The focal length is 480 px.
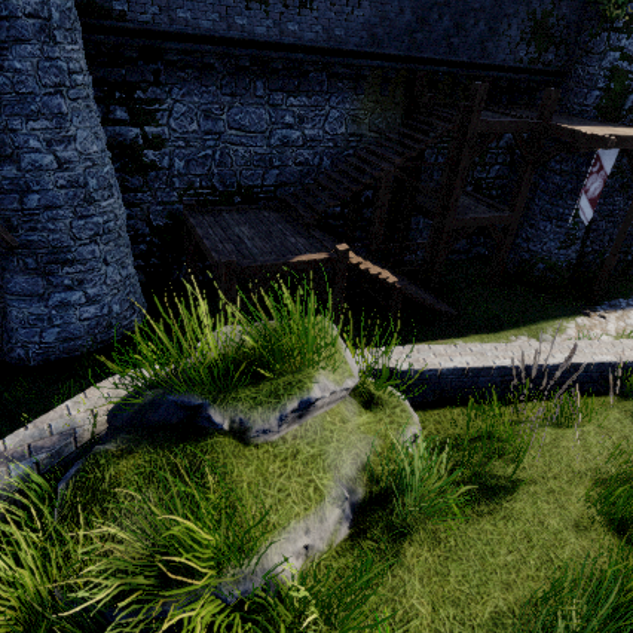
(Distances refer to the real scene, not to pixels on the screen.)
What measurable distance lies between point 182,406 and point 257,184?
13.1 m

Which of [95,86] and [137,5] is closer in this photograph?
[137,5]

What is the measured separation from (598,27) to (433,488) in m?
19.9

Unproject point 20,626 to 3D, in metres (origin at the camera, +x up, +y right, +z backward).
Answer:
(-1.86, -1.78, -2.89)

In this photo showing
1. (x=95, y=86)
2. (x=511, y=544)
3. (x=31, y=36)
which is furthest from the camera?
(x=95, y=86)

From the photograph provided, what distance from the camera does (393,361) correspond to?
5.93 m

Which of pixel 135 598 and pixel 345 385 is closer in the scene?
pixel 135 598

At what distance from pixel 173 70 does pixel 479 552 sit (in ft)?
44.8

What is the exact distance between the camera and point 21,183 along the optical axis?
1064 centimetres

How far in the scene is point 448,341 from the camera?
1460 cm

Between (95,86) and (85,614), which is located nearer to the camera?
(85,614)

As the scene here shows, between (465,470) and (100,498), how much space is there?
299cm

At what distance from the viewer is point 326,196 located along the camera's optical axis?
1387cm

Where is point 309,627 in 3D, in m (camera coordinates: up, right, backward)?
(-2.00, -0.04, -3.07)

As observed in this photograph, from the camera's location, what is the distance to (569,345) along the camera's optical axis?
6660mm

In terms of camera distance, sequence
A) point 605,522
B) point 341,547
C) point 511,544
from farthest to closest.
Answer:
point 605,522
point 511,544
point 341,547

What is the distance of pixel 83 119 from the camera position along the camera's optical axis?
35.6 feet

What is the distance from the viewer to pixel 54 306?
12.0 m

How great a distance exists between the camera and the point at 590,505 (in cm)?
416

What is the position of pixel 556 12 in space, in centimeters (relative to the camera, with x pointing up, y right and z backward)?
(1085, 858, -1678)

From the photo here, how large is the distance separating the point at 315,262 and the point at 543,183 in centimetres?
1171

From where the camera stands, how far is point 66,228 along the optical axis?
1126 cm

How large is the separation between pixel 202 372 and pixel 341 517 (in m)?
1.58
